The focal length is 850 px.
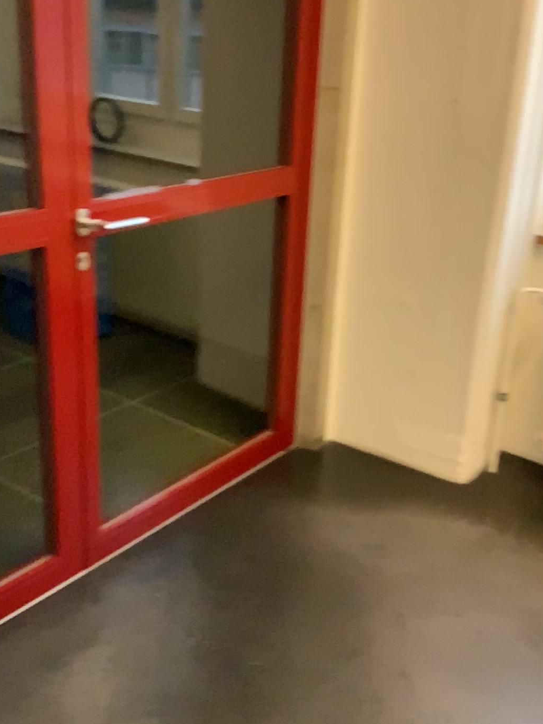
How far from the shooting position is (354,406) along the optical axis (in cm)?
322

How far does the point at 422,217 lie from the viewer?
2.84m

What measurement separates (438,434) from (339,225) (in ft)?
2.74

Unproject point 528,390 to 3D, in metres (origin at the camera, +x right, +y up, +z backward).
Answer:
(0.92, -0.10, -3.03)

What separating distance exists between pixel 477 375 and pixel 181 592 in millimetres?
1259

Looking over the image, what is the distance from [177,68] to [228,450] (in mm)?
1786

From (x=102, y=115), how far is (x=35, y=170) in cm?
208

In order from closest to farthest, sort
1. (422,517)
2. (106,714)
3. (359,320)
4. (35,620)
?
(106,714)
(35,620)
(422,517)
(359,320)

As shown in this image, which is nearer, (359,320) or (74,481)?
(74,481)

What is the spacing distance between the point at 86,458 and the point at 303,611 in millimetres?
744

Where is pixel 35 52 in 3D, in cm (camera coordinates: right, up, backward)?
(-55, 72, -193)

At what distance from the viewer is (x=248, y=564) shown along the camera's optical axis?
259cm

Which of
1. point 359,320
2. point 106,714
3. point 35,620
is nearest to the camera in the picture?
point 106,714

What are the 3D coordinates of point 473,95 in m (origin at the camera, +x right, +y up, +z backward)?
(0.63, 0.84, -2.61)

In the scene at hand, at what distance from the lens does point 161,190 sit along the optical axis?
8.03 ft

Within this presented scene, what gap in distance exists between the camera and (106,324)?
4.23m

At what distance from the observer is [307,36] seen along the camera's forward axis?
270 cm

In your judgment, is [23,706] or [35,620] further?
[35,620]

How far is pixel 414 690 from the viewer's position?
215 cm

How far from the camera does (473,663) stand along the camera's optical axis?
7.37 ft

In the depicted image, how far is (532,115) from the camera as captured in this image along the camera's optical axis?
109 inches

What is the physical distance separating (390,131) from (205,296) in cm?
121

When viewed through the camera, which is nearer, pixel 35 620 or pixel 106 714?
pixel 106 714
